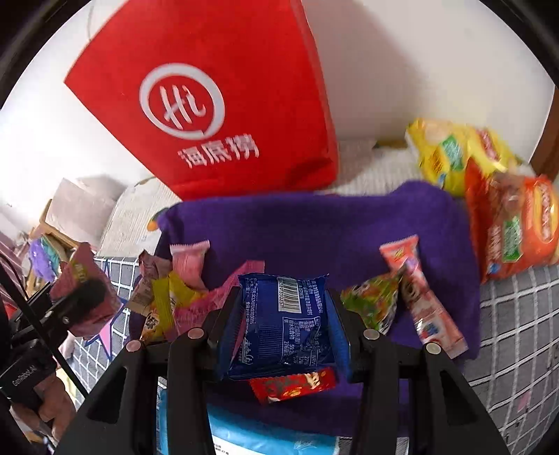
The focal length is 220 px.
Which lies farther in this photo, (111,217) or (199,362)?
(111,217)

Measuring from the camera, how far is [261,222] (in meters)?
0.232

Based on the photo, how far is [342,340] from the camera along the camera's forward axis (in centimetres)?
7.3

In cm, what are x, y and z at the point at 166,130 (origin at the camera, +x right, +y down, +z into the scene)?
(-11.6, -10.6, 16.9)

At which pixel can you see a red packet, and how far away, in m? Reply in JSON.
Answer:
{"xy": [293, 383], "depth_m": 0.142}

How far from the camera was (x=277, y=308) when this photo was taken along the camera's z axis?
102mm

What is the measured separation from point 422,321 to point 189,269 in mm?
232

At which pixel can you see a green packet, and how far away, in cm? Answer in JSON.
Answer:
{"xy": [374, 304], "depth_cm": 12.9}

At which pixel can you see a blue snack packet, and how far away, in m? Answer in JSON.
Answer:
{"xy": [283, 321], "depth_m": 0.097}

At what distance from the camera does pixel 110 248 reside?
1.105ft

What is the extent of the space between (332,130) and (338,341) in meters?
0.196

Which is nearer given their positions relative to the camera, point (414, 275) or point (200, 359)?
point (200, 359)

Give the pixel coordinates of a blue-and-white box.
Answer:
(252, 437)

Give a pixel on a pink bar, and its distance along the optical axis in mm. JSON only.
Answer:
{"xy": [419, 298], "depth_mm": 142}

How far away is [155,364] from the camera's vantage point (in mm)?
58

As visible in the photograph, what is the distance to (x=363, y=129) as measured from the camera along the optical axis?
0.274 metres

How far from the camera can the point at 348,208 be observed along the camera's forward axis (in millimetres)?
200

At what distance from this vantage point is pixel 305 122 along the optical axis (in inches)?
6.26

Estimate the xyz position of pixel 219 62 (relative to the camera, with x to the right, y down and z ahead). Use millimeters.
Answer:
(-46, -123, 109)

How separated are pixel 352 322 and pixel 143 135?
0.247 meters

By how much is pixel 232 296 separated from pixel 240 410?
0.119 metres

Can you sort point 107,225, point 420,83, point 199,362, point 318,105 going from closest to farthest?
point 199,362 → point 318,105 → point 420,83 → point 107,225
